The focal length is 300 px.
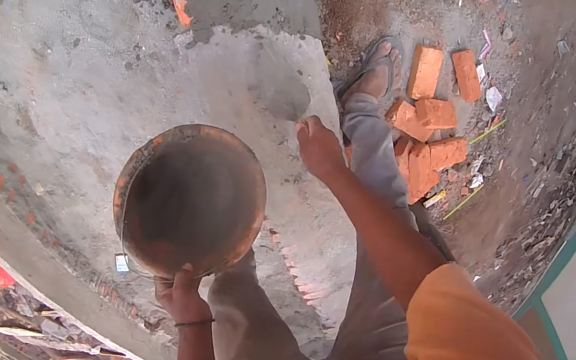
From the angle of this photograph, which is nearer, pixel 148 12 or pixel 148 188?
pixel 148 188

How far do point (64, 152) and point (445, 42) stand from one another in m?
1.321

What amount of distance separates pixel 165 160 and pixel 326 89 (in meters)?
0.370

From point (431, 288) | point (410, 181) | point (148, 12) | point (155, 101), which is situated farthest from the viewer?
point (410, 181)

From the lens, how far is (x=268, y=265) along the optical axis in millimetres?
1400

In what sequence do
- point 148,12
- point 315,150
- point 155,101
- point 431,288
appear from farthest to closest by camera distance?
point 155,101 > point 148,12 > point 315,150 > point 431,288

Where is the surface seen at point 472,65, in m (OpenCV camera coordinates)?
(0.593, -0.338, 0.773)

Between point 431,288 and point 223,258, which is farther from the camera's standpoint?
point 223,258

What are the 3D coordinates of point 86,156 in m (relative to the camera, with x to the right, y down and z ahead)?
(-0.709, -0.068, 0.894)

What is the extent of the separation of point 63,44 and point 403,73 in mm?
1018

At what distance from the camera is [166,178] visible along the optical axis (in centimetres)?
53.9

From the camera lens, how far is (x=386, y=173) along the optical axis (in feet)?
2.045

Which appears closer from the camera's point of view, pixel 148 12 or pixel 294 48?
pixel 294 48

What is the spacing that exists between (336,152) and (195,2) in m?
0.381

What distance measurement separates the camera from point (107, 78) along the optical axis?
0.745m

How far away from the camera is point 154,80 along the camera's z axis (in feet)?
2.570

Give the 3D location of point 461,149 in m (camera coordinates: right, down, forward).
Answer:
(0.591, -0.088, 0.897)

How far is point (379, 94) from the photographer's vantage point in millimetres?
753

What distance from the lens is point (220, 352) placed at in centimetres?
52.1

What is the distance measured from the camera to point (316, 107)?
64.7 cm

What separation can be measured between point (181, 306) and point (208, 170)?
0.869 feet

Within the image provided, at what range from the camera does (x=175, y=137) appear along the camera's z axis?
431 mm

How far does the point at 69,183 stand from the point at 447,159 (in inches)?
54.28
